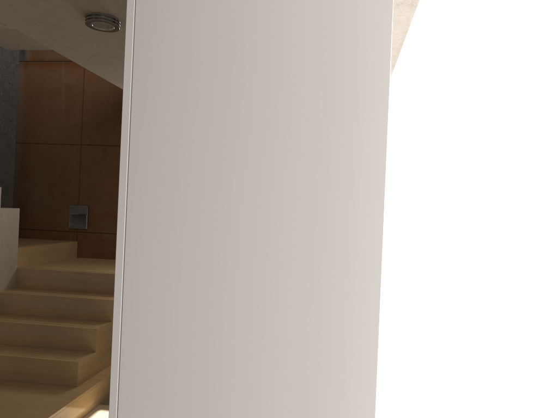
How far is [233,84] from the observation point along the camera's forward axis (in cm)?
108

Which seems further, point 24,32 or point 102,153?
point 102,153

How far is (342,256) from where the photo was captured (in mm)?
1044

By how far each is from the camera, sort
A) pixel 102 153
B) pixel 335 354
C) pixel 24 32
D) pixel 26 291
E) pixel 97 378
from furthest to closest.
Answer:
pixel 102 153 > pixel 26 291 > pixel 97 378 > pixel 24 32 > pixel 335 354

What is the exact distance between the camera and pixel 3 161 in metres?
5.30

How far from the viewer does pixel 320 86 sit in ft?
3.45

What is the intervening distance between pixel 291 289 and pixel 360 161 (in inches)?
12.5

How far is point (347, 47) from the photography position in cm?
105

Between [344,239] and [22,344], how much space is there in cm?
368

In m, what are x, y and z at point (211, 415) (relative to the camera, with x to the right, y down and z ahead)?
(-0.15, 0.46, 1.08)

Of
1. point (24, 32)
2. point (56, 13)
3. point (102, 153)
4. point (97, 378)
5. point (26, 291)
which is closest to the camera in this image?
point (56, 13)

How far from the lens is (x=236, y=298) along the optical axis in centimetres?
107

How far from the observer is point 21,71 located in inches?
216

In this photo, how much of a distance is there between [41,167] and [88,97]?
959mm

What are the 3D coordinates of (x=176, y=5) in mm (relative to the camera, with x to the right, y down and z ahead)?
(-233, -463, 1096)

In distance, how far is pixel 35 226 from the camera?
544 centimetres

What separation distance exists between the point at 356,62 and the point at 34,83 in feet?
17.8

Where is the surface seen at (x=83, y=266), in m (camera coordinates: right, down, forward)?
(-1.89, 0.56, 4.67)

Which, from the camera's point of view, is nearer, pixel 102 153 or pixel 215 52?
pixel 215 52

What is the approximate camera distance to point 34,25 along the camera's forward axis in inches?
106

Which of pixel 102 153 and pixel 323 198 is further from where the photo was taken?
pixel 102 153

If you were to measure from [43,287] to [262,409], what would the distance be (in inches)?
154

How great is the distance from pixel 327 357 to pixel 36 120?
17.7 ft
